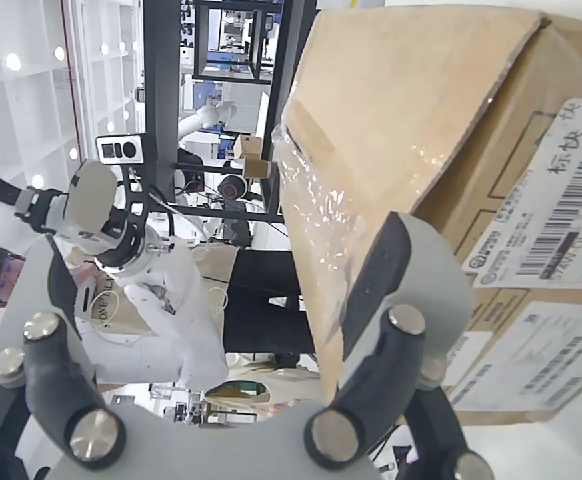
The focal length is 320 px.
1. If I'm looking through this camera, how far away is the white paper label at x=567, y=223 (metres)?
0.156 metres.
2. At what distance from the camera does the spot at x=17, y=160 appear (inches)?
159.7 inches.
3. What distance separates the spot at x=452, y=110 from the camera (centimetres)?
13.9 centimetres.
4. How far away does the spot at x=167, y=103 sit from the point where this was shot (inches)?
31.9 inches.
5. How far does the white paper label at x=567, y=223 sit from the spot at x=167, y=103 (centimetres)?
87.3 centimetres.
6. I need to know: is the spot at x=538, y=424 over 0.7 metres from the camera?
No.
